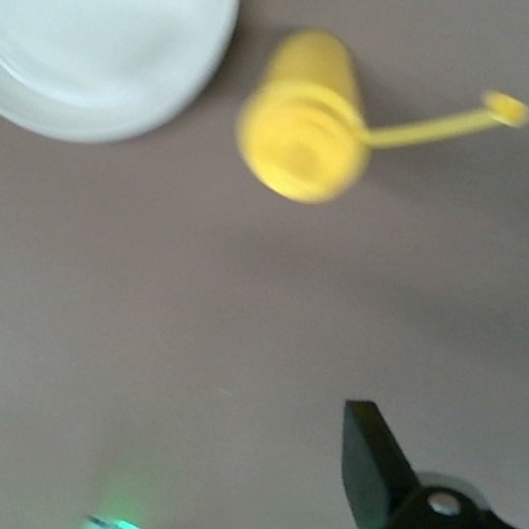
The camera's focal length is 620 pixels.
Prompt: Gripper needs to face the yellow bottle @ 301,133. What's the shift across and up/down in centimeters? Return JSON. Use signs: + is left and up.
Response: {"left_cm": -4.8, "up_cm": 7.3}

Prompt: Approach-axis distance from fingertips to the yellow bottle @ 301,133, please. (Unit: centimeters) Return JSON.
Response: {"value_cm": 8.9}

